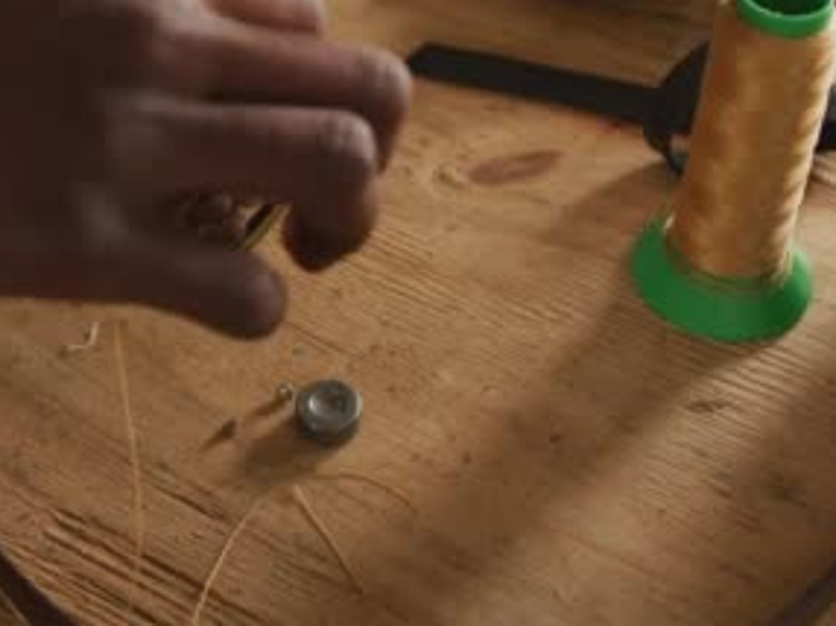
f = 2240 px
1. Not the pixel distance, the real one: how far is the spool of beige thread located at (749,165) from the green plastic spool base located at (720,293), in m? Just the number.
0.058
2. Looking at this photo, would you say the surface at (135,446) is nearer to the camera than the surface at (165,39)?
No
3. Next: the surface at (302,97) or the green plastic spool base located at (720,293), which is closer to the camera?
surface at (302,97)
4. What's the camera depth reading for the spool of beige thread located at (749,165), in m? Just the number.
0.753
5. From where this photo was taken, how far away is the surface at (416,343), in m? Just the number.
0.782
